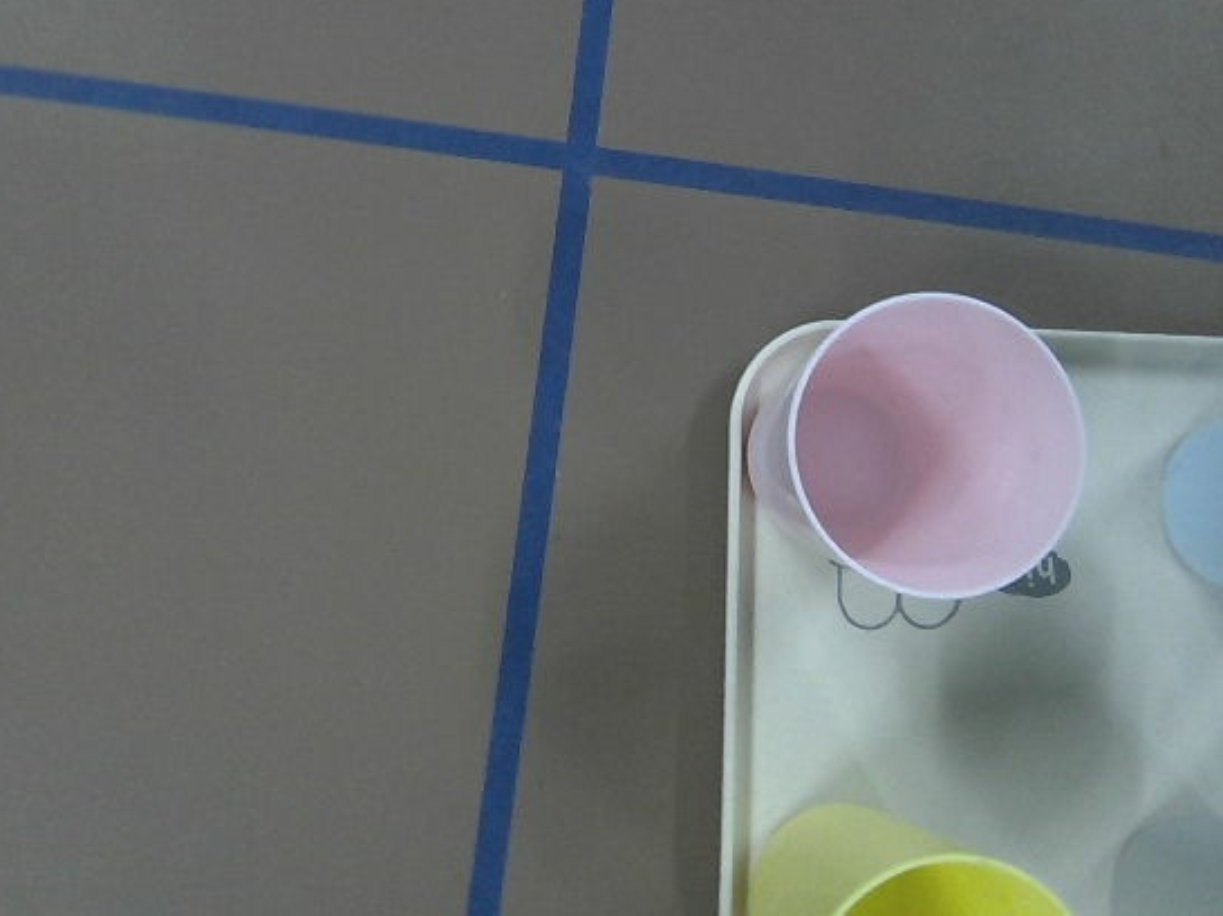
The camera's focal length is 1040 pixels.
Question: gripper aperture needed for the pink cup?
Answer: Approximately 8.8 cm.

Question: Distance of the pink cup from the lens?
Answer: Approximately 32.7 cm.

